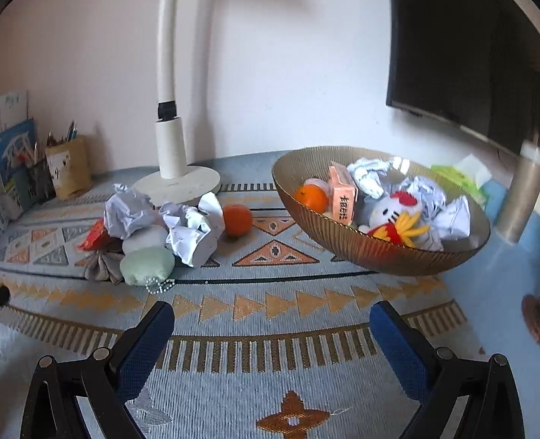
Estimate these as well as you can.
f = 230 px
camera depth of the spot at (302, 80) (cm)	38.1
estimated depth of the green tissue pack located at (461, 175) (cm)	39.2
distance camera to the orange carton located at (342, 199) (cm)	21.7
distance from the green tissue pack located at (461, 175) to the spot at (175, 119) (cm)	59.1
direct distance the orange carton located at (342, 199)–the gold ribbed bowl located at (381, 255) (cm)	7.1
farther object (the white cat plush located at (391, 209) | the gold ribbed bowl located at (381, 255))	white cat plush
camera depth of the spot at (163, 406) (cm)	11.2
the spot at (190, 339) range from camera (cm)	16.3
